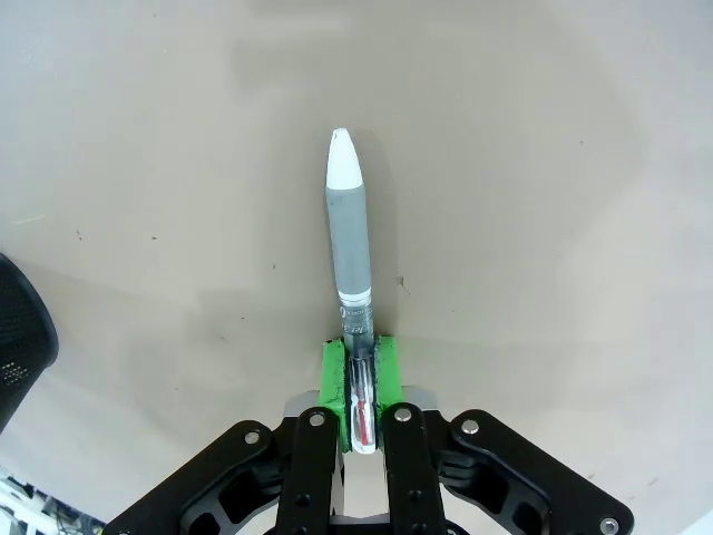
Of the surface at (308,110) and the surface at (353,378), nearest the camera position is the surface at (308,110).
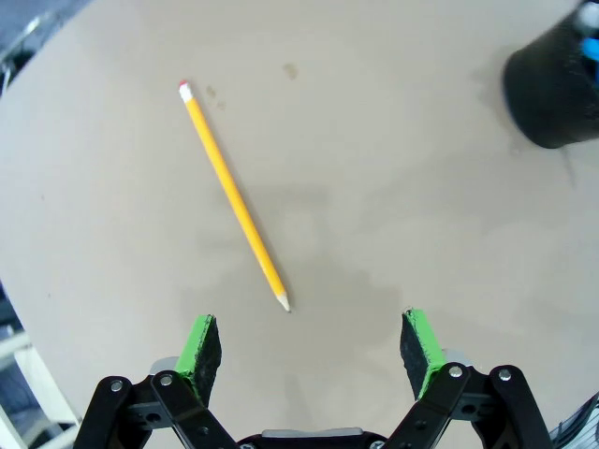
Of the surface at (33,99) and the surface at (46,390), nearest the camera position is the surface at (33,99).
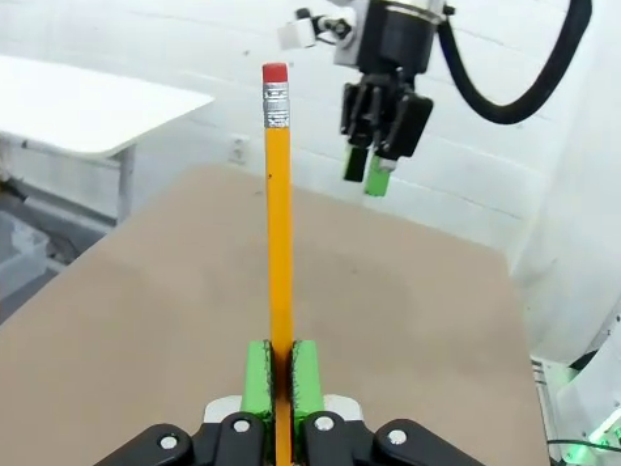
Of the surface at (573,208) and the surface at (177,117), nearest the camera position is the surface at (177,117).
